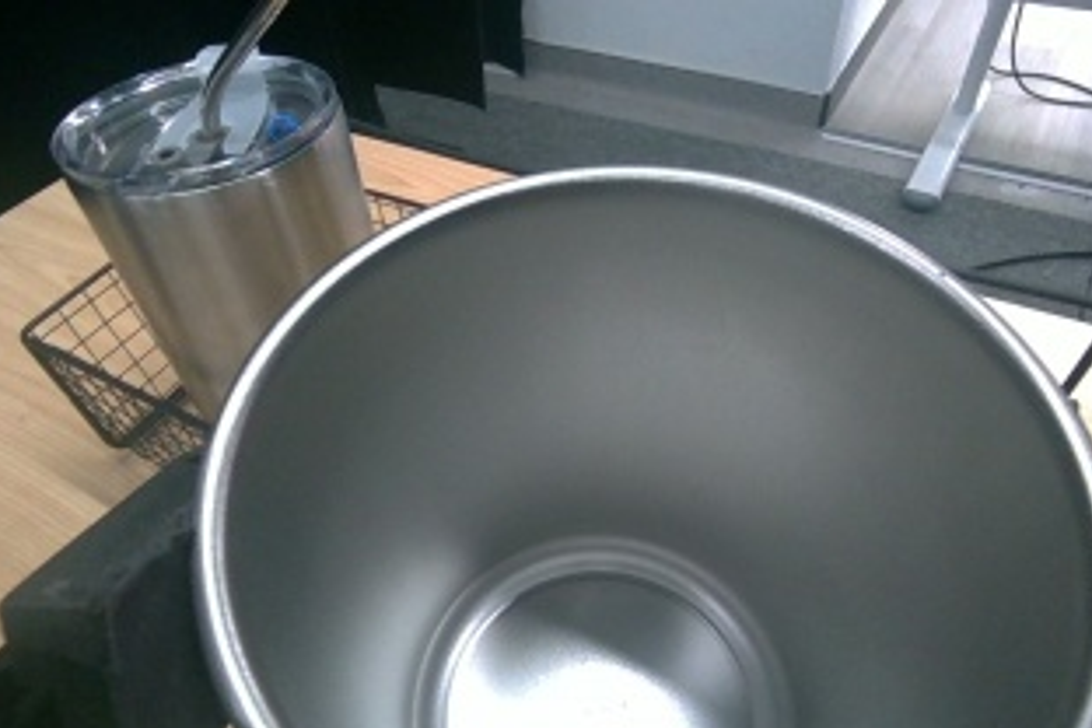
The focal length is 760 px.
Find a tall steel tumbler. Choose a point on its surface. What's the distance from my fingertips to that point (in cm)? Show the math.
Where the fingertips would meet: pixel (621, 477), depth ≈ 11.2 cm
Tall steel tumbler: pixel (225, 211), depth ≈ 22.3 cm
Forward = object depth - fingertip depth = 22.3 - 11.2 = 11.1 cm
Right of the fingertips ≈ -10.7 cm
Down from the fingertips ≈ -7.0 cm
Distance = √(forward² + right² + down²) = √(11.1² + (-10.7)² + (-7.0)²) = 16.9 cm
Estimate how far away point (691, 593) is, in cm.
11.2
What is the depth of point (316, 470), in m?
0.082
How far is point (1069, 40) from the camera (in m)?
1.884
